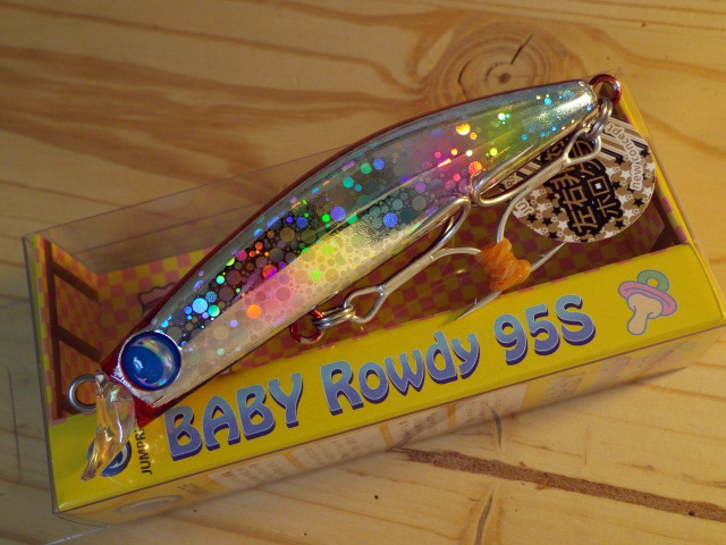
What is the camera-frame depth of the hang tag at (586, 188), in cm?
13.6
